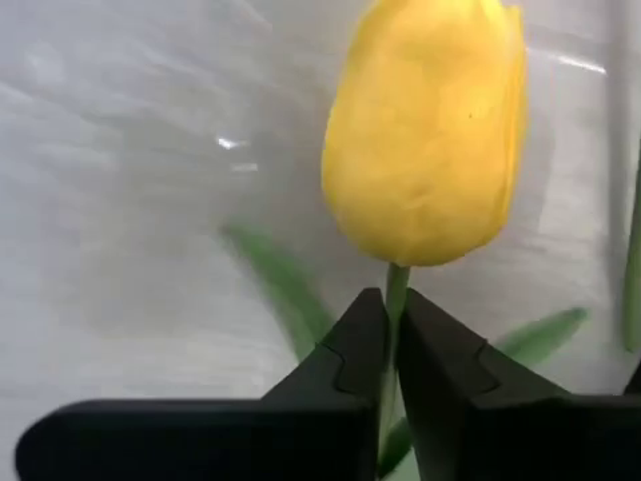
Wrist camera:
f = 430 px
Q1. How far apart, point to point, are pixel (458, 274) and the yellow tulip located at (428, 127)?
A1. About 2.1 inches.

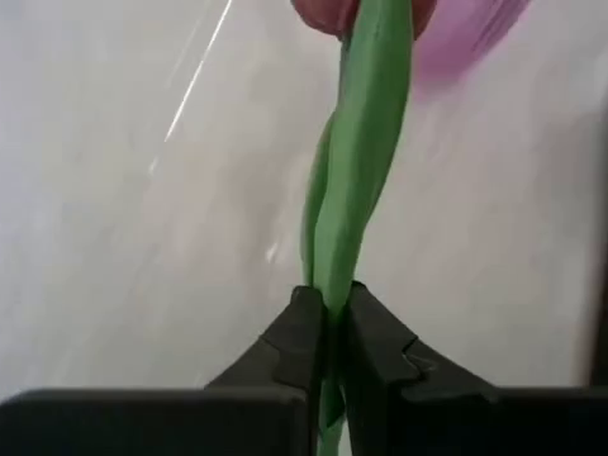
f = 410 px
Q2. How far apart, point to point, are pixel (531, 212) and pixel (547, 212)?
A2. About 0.4 inches.

